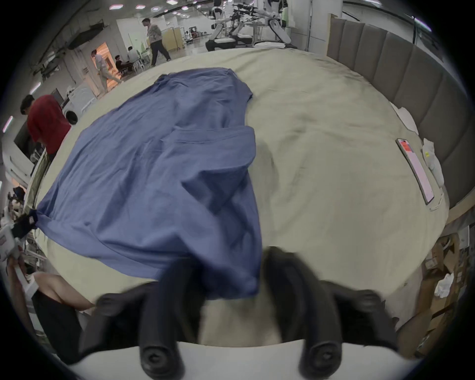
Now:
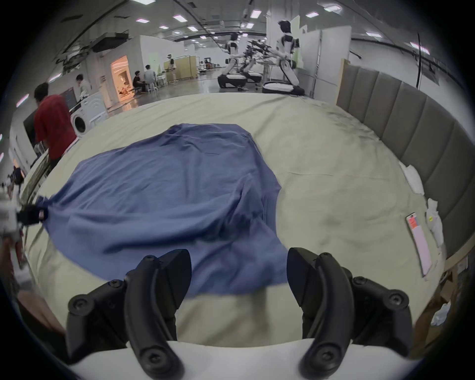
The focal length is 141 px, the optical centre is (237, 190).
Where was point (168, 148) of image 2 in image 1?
[159, 92]
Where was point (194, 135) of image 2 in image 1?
[181, 78]
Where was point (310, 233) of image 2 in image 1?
[286, 122]
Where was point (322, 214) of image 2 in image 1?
[298, 112]
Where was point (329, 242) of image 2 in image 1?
[307, 130]
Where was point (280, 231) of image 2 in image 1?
[256, 121]
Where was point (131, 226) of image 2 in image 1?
[127, 145]
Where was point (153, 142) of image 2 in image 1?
[145, 93]
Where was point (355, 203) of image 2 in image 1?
[336, 112]
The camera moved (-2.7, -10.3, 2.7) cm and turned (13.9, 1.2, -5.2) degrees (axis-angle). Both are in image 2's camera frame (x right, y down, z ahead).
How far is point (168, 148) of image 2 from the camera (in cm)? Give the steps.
In image 1: (159, 92)
Lens distortion: too large to triangulate
Estimated depth ~ 30.7 cm
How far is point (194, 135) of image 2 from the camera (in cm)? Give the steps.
In image 1: (181, 78)
Lens distortion: too large to triangulate
Estimated depth ~ 31.3 cm
